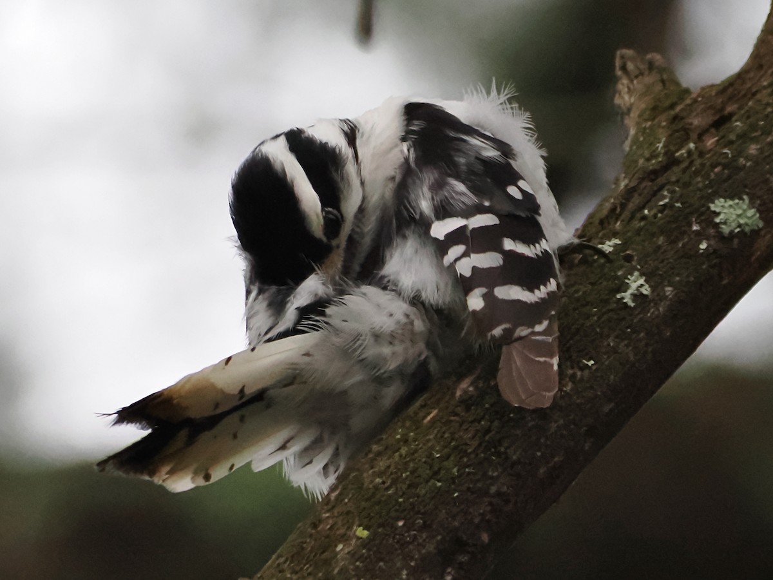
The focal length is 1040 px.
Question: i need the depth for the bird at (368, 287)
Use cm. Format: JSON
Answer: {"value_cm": 23.1}

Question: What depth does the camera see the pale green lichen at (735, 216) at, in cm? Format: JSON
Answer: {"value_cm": 22.8}

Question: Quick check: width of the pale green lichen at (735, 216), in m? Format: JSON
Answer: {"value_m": 0.012}

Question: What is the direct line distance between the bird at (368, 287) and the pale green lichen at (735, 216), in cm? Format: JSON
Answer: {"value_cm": 8.2}

